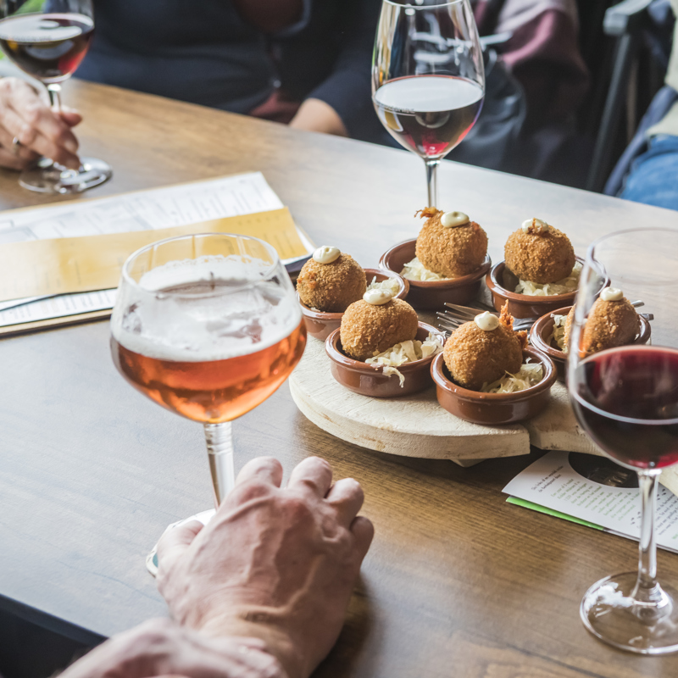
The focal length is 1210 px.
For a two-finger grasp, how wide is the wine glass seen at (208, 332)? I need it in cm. 11.8 centimeters or so.
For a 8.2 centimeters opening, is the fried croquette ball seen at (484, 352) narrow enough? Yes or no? yes
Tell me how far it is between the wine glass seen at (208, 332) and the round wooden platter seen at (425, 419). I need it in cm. Looks like 22.3 centimeters.
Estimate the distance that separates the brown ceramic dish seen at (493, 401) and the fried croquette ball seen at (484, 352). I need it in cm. About 3.6 centimeters, straight-line.
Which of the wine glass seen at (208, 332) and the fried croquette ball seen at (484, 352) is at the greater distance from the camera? I think the fried croquette ball.
